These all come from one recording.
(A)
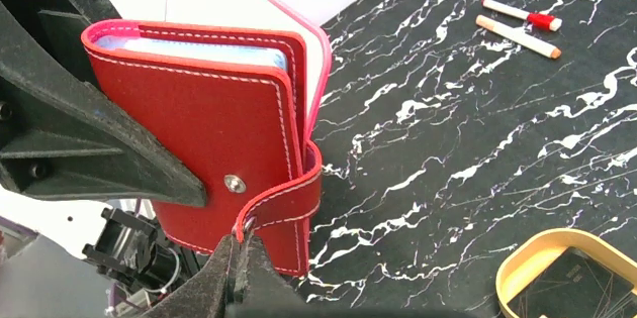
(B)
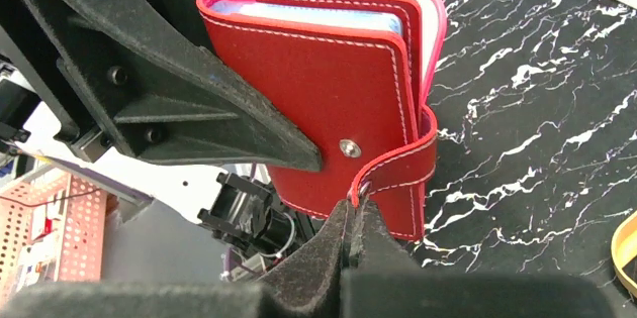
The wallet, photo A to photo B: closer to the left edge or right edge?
right edge
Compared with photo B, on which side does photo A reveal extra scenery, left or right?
right
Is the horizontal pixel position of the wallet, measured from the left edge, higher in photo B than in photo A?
yes
